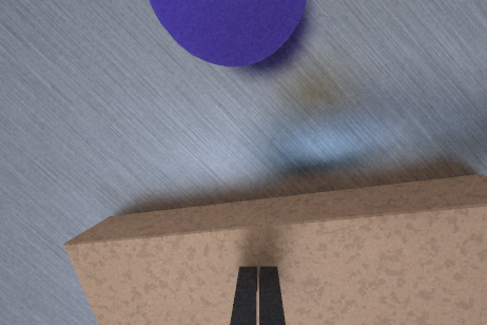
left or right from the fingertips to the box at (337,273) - Right
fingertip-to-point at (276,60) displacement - 9 mm to the right, 100 mm up and 23 mm forward
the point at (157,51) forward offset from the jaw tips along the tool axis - 33 mm
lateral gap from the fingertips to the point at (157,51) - 49 mm to the left
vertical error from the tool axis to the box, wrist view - 7 mm up
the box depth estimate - 119 mm
